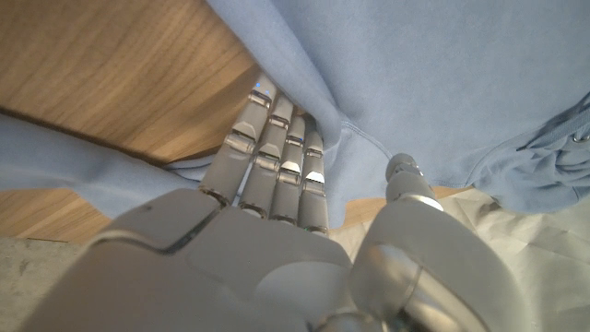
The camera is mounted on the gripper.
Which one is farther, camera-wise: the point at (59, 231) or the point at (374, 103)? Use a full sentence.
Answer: Comparing the point at (59, 231) with the point at (374, 103), the object at greater depth is the point at (59, 231).
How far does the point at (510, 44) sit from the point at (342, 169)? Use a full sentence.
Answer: The straight-line distance between the point at (342, 169) and the point at (510, 44) is 7.3 inches.
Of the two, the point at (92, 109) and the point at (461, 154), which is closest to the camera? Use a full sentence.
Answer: Comparing the point at (92, 109) with the point at (461, 154), the nearer to the camera is the point at (92, 109).
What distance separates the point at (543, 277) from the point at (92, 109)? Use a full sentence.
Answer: The real-world distance between the point at (543, 277) and the point at (92, 109) is approximately 28.5 inches.
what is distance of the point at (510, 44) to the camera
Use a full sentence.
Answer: Relative to the camera, the point at (510, 44) sits at a depth of 6.9 inches.
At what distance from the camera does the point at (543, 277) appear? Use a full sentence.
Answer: Along the camera's viewing axis, the point at (543, 277) is 15.9 inches out.
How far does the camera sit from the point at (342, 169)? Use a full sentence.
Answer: The depth at the point at (342, 169) is 10.9 inches.
